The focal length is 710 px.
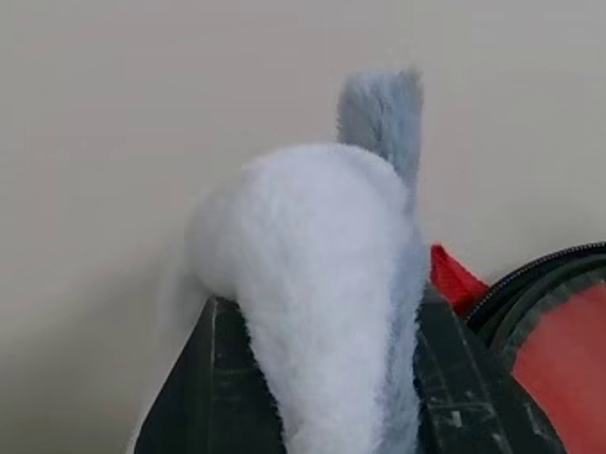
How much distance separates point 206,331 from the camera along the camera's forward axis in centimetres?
7.2

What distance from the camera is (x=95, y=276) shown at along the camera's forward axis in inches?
6.79

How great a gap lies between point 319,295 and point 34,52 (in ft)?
0.72

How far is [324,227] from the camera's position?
71 millimetres

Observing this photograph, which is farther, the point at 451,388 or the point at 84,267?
the point at 84,267

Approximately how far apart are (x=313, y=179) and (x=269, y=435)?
2.7 centimetres

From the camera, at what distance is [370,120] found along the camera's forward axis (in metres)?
0.09

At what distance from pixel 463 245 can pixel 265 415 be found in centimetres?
15.6

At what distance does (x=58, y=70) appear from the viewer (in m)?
0.24

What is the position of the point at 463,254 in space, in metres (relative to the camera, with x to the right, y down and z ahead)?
(0.046, 0.008, 0.207)

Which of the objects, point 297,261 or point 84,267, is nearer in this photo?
point 297,261

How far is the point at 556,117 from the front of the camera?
0.956ft

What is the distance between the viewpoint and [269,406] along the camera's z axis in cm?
6.4

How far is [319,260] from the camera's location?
69 mm

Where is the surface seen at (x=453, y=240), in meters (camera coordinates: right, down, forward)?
(0.044, 0.004, 0.211)

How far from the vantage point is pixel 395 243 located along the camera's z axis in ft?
0.24

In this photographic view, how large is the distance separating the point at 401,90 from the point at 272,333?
0.04 metres

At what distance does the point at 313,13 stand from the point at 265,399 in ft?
0.95

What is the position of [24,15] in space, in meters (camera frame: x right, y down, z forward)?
(-0.112, -0.085, 0.270)
